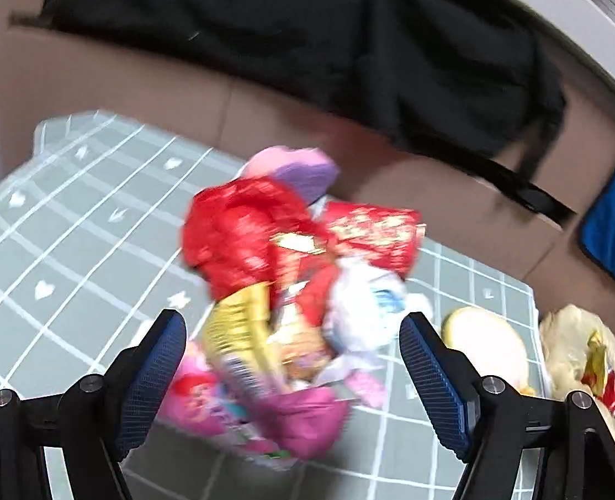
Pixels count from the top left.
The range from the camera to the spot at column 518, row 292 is 36 cm.
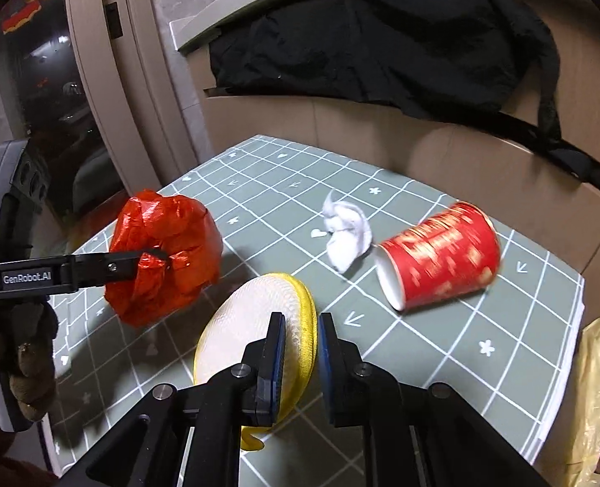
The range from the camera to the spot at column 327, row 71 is 29 cm.
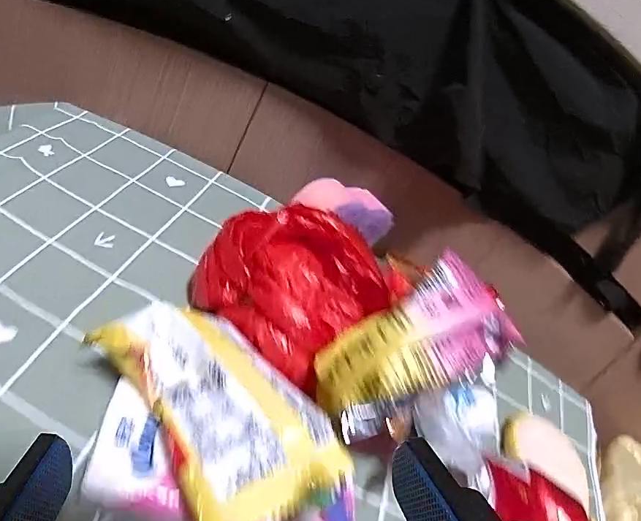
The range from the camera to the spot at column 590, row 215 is 34 cm.
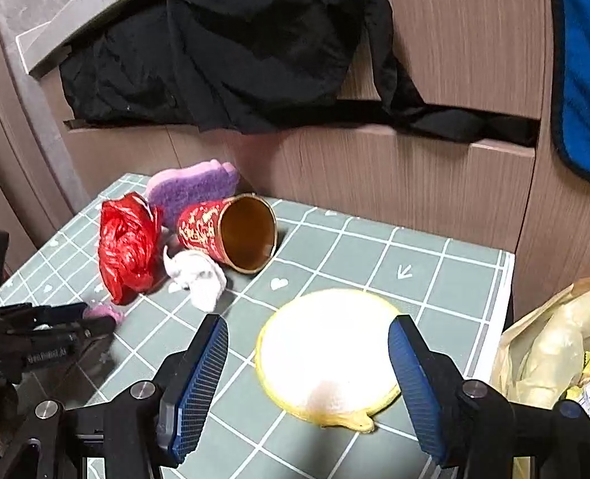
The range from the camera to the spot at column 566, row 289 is 21 cm.
